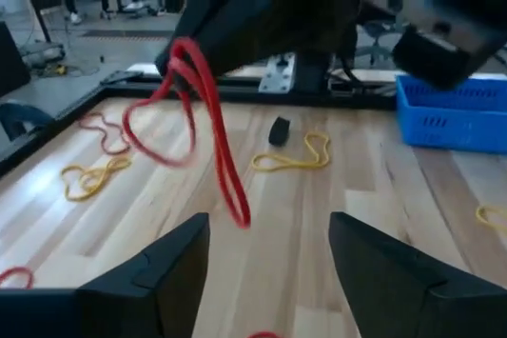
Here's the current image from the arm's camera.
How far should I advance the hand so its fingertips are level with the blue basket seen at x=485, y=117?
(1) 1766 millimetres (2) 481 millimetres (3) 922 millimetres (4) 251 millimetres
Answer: 4
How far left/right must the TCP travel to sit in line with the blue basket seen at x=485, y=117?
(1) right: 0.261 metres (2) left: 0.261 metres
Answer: 1
